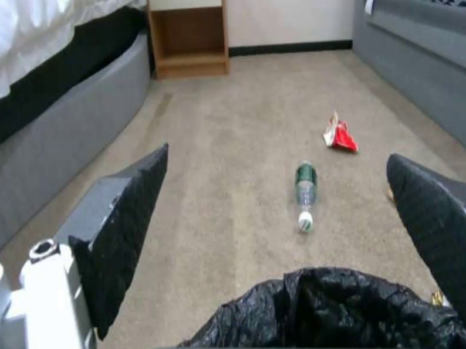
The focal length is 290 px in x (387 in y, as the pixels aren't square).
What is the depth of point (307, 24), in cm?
185.1
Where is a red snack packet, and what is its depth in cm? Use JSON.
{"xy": [338, 137], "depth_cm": 93.3}
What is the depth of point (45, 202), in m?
0.771
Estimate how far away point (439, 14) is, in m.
1.010
